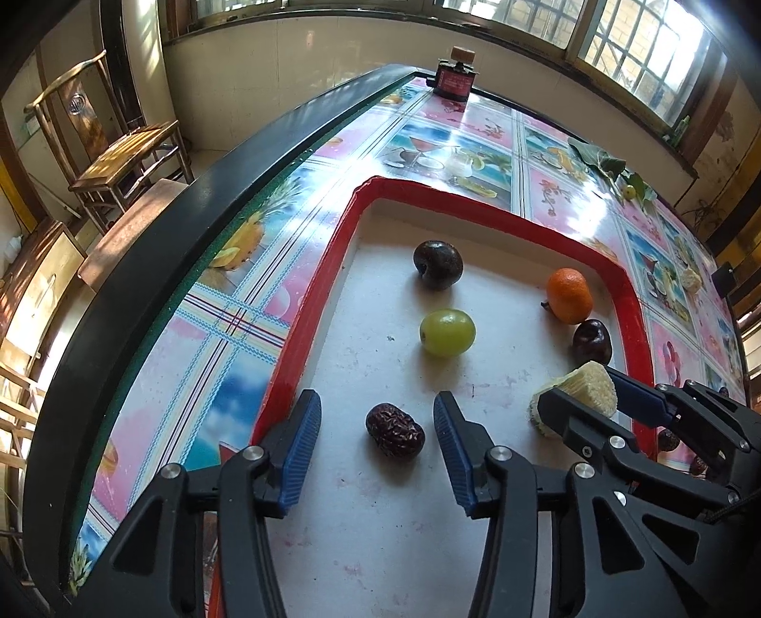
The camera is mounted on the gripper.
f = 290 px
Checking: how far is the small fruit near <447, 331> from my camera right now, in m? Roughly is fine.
Approximately 0.13 meters.

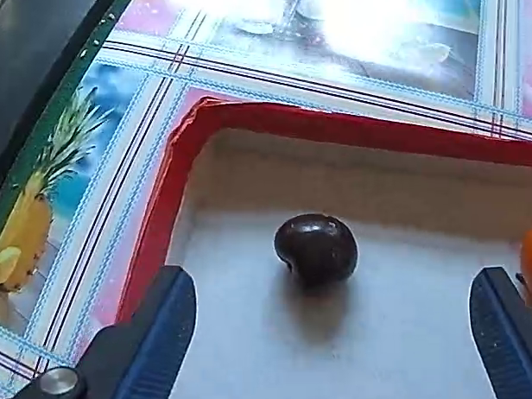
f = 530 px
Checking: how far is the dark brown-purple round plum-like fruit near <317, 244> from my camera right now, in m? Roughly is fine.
Approximately 0.16 meters.

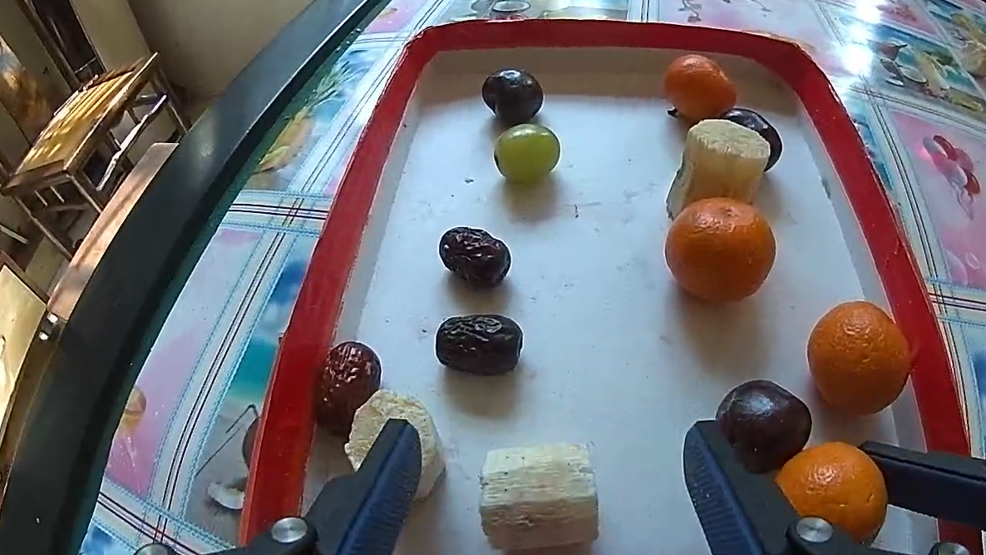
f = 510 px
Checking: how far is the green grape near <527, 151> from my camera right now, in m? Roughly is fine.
Approximately 0.19 meters.

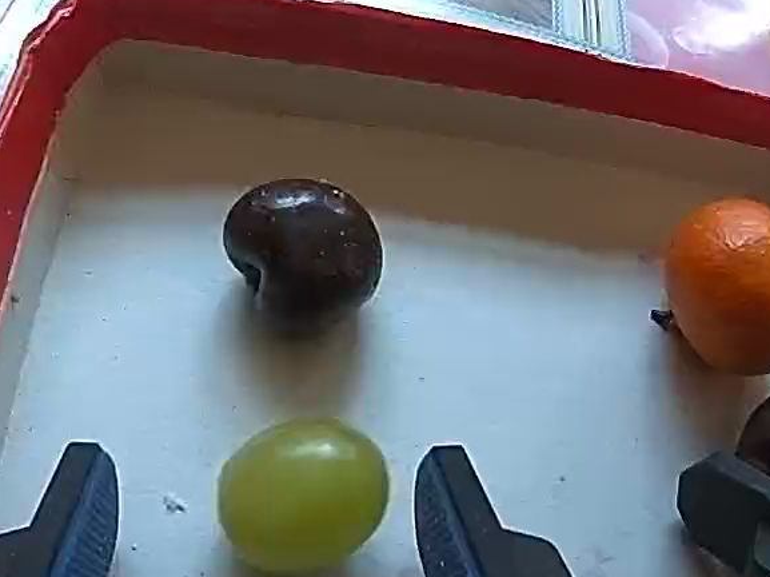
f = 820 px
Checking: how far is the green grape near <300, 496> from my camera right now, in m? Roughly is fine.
Approximately 0.11 meters.

